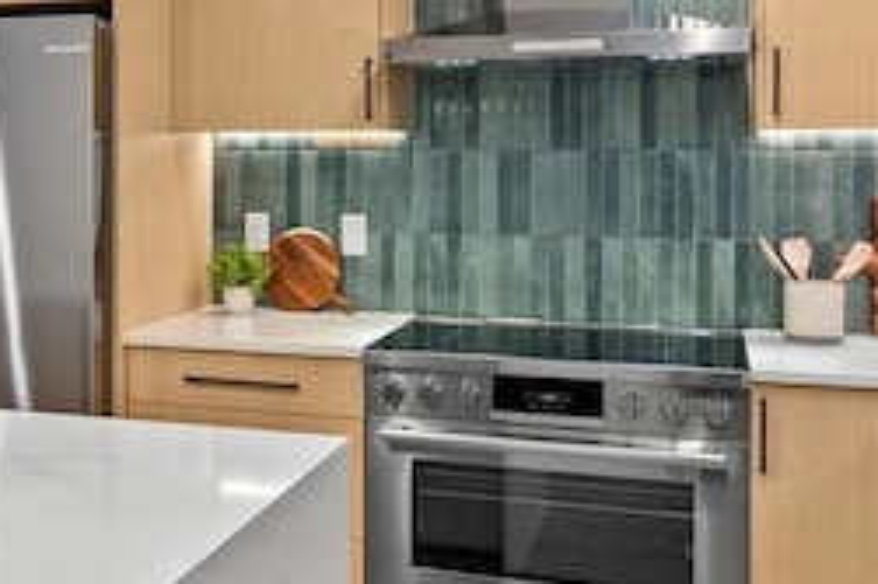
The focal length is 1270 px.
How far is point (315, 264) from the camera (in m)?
3.676
